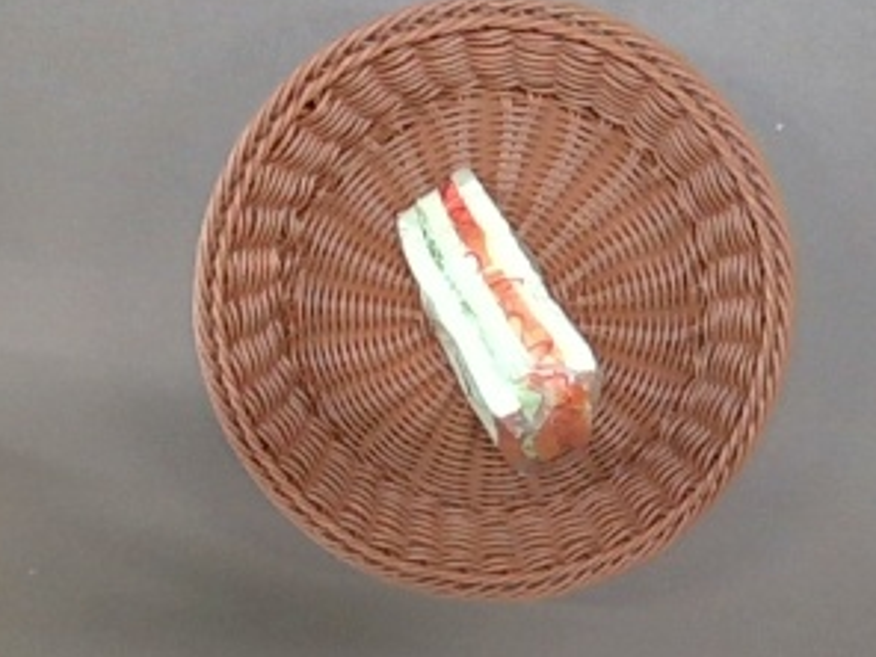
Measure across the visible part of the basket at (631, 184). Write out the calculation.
True size ≈ 28.9 cm
Edges: (196, 295), (791, 295)
Size in the image = 791 − 196 = 595 px
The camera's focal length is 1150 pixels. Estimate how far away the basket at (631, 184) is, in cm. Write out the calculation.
Depth = focal length × true size / size in the image = 1150 × 28.9 / 595 = 55.9 cm
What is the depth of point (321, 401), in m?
0.619
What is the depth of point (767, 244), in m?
0.545
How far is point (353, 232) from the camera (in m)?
0.597
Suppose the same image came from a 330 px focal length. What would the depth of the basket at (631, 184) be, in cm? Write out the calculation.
Depth = focal length × true size / size in the image = 330 × 28.9 / 595 = 16.0 cm
